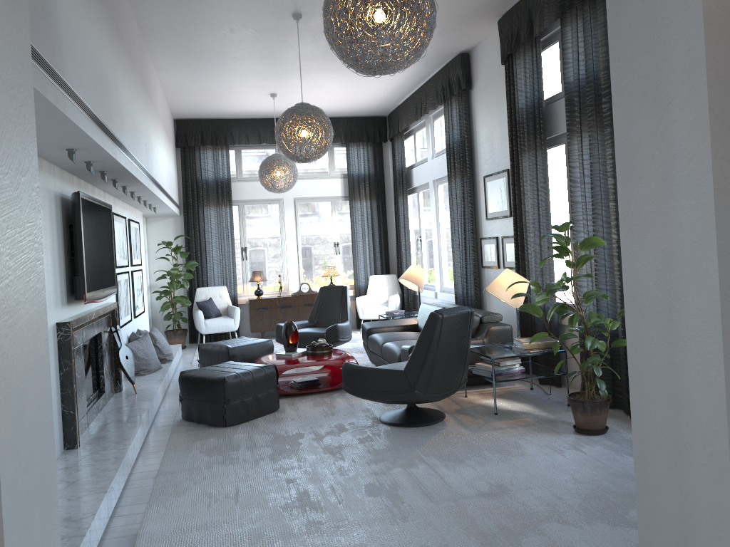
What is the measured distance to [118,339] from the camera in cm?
538

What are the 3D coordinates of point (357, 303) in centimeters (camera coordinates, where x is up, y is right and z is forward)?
(-80, -11, 924)

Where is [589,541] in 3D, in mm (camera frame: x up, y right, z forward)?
(-1192, 910, 2563)

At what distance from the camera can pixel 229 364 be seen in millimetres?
5134

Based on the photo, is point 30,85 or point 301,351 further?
point 301,351

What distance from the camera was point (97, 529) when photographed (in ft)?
9.14

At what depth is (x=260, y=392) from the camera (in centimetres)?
485

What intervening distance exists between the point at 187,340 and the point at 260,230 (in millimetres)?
1955

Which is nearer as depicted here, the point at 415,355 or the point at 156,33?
the point at 415,355

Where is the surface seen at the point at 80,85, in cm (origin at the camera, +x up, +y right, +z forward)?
(77, -134, 298)

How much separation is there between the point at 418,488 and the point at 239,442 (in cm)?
151

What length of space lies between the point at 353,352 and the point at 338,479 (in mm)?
4153

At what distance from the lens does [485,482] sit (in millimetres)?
3256

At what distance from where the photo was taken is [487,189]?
658 centimetres

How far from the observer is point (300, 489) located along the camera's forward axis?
10.8 ft

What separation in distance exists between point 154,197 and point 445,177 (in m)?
3.54

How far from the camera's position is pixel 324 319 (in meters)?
7.50

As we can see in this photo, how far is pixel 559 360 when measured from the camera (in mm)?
5202

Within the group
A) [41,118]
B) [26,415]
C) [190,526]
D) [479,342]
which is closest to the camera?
[26,415]

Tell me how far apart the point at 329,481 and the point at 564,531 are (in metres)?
1.27

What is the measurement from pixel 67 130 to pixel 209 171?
6419 millimetres

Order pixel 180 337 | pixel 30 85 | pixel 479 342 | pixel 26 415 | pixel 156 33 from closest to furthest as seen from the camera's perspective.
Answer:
pixel 26 415 → pixel 30 85 → pixel 479 342 → pixel 156 33 → pixel 180 337

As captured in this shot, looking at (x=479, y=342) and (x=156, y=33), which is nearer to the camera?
(x=479, y=342)
